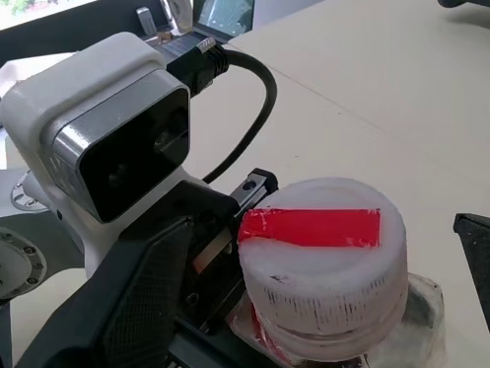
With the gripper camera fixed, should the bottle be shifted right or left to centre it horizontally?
left
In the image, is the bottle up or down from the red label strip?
down
